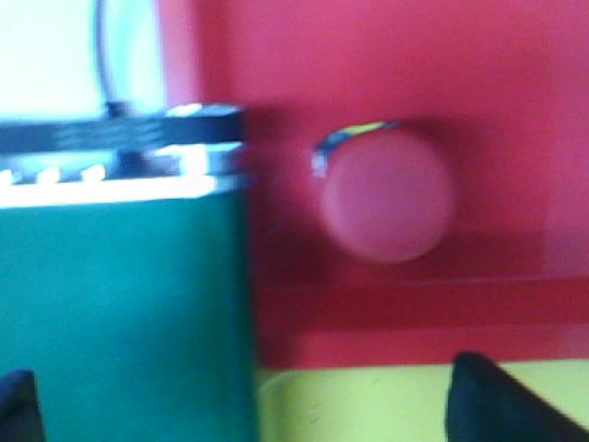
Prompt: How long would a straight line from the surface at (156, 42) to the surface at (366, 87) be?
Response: 0.080m.

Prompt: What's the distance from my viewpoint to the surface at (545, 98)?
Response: 0.268m.

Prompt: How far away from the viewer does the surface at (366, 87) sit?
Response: 0.265m.

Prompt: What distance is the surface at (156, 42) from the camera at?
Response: 0.262m.

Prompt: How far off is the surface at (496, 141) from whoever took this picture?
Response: 0.269m.

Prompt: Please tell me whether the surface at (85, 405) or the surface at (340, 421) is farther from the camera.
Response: The surface at (340, 421).

